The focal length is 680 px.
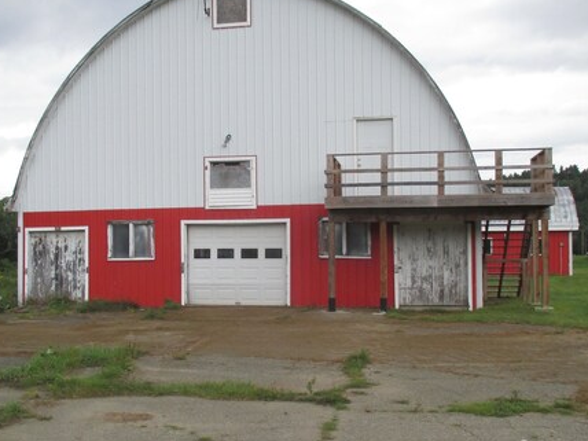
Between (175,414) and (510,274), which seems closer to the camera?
(175,414)

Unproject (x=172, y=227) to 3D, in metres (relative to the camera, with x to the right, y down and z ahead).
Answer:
(-3.41, 0.20, 18.92)

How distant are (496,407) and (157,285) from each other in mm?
13282

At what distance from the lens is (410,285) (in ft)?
58.5

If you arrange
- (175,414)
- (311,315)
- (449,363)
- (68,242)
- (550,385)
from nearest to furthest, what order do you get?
(175,414)
(550,385)
(449,363)
(311,315)
(68,242)

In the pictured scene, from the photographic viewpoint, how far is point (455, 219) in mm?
16647

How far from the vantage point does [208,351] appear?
10801 mm

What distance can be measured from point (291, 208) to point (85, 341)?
777 cm

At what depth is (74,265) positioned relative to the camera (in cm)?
1933

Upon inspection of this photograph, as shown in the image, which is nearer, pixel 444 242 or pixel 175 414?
pixel 175 414

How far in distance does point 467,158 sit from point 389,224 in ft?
8.81

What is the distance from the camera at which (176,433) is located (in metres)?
6.16

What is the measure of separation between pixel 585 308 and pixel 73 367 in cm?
1306

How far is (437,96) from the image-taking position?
18.1 metres

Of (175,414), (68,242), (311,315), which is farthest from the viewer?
(68,242)

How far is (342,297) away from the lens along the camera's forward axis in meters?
17.9

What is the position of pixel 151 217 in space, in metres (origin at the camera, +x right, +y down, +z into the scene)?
(-4.01, -0.07, 19.00)

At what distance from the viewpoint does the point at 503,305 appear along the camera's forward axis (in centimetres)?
1748

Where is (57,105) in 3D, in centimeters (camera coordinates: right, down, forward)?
(-692, -337, 1971)

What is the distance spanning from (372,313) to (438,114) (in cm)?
570

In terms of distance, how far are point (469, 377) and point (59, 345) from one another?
671 centimetres

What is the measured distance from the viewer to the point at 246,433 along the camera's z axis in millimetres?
6161

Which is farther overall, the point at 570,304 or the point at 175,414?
the point at 570,304
